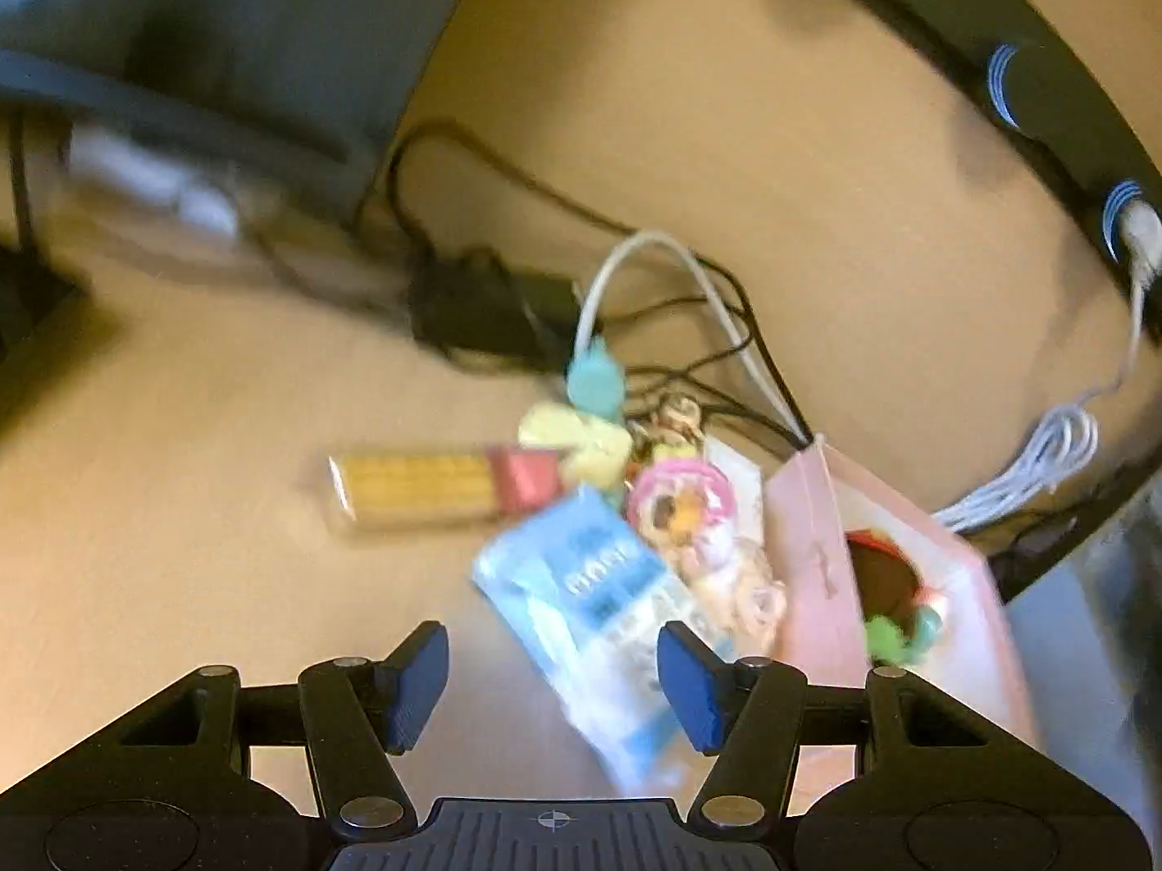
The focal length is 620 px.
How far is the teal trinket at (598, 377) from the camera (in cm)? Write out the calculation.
Actual size ≈ 3.0 cm
Opposite edges: (566, 374), (625, 381)
Size in the image = √((625 - 566)² + (381 - 374)²) = 59 px
Distance from the camera = focal length · actual size / size in the image = 620 · 3.0 / 59 = 31.5 cm
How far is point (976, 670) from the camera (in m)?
0.341
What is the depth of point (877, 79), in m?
0.266
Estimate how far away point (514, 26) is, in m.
0.286
